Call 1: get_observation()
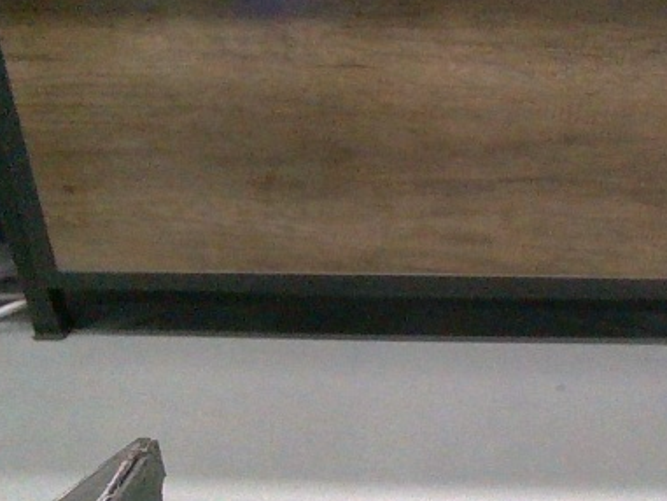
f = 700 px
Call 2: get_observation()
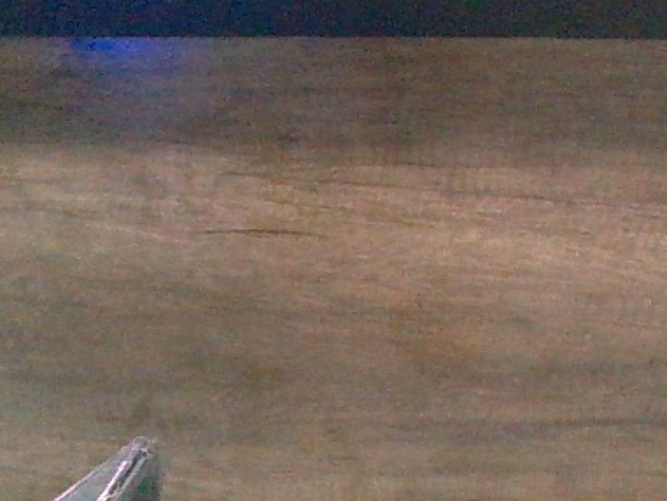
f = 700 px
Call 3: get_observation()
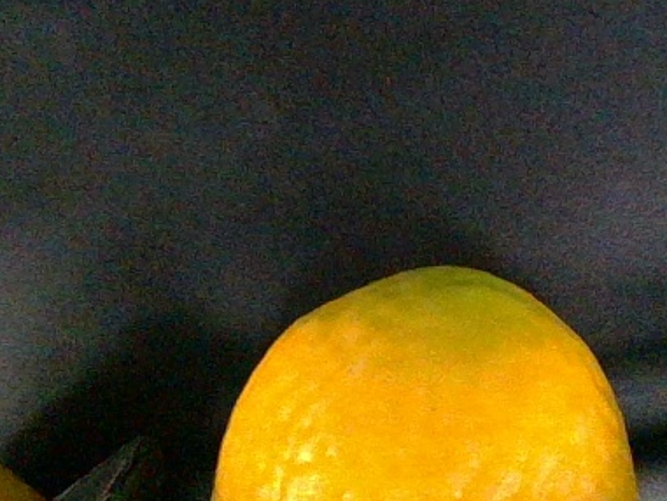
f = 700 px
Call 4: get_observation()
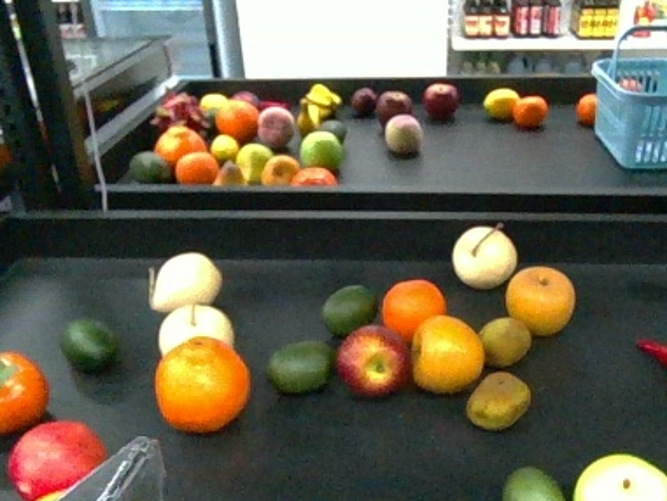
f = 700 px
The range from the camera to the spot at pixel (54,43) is 1.07 meters.
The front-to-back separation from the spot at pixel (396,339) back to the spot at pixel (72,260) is 0.34 meters.
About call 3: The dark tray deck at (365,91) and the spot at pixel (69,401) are 0.08 meters apart.
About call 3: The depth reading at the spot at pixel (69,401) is 0.14 meters.
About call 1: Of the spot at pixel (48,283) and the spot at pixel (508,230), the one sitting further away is the spot at pixel (48,283).
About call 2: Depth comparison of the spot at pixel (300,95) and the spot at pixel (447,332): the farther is the spot at pixel (447,332).
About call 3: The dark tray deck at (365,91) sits 0.12 meters from the camera.
